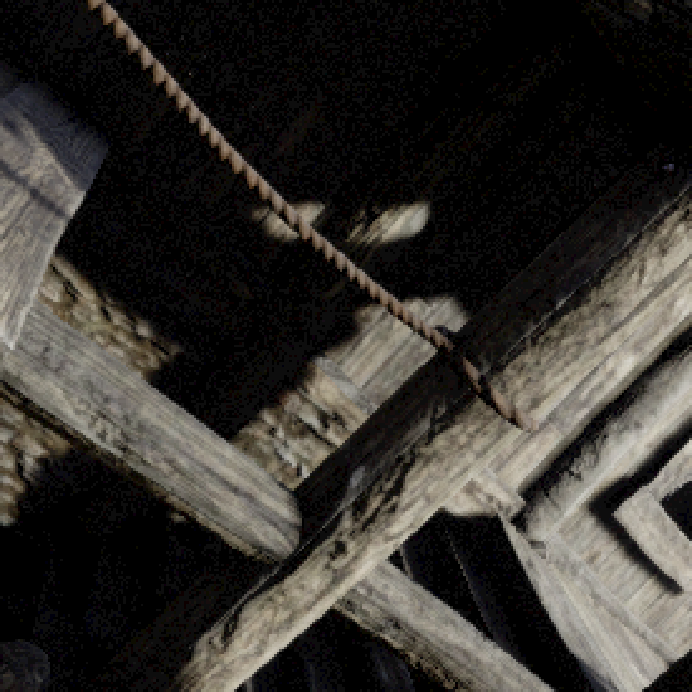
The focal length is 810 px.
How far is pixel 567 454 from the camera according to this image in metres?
5.76

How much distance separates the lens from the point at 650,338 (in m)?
5.64

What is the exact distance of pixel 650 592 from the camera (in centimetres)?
659

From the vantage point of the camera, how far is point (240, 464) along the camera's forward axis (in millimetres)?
2794

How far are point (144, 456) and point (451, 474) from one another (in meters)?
1.08

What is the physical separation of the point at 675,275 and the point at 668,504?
869 centimetres

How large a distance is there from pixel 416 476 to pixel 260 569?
677 millimetres

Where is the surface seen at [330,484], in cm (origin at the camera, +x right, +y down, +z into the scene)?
(-6, 52, 289)

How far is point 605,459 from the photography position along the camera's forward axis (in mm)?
5742

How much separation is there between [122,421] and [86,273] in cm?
223

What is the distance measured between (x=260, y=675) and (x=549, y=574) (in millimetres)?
2358

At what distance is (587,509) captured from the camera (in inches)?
241

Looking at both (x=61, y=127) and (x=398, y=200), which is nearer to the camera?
(x=61, y=127)

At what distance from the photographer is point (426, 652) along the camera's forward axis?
319cm

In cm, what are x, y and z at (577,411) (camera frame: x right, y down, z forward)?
(161, 49, 570)

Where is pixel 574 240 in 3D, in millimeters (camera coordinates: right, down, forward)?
(762, -334, 2817)

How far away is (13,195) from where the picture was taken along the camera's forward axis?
2.72 metres

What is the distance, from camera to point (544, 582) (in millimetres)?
5302

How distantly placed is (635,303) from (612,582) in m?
4.38
